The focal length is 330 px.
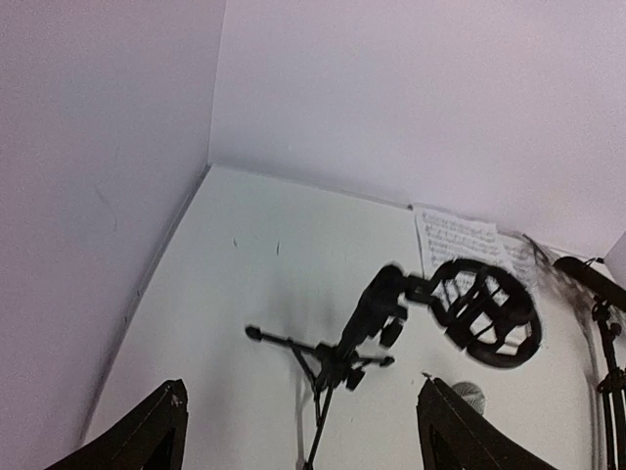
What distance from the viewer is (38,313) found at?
18.6 centimetres

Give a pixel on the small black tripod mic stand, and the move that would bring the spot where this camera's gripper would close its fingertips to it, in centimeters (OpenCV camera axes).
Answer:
(391, 313), offset (6.0, 0.4, 12.2)

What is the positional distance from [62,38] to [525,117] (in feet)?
2.316

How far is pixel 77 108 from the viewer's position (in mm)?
195

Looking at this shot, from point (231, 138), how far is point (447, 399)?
0.602 m

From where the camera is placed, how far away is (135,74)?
0.268 meters

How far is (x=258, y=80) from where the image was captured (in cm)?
53.6

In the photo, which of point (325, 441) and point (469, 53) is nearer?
point (325, 441)

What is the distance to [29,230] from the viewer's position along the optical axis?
169 mm

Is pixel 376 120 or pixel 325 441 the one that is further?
pixel 376 120

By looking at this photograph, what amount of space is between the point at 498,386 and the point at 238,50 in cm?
65.5

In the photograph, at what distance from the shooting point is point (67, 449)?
213mm

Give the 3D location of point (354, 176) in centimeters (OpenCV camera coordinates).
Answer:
(10.0, -10.4, 64.6)

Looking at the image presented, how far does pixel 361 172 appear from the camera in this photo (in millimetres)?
640

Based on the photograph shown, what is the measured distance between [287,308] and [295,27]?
43.0 centimetres

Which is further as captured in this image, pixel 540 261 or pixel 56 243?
pixel 540 261

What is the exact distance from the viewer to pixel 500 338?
0.198 metres

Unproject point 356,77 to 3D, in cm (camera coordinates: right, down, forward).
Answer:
(8.9, -25.7, 52.2)
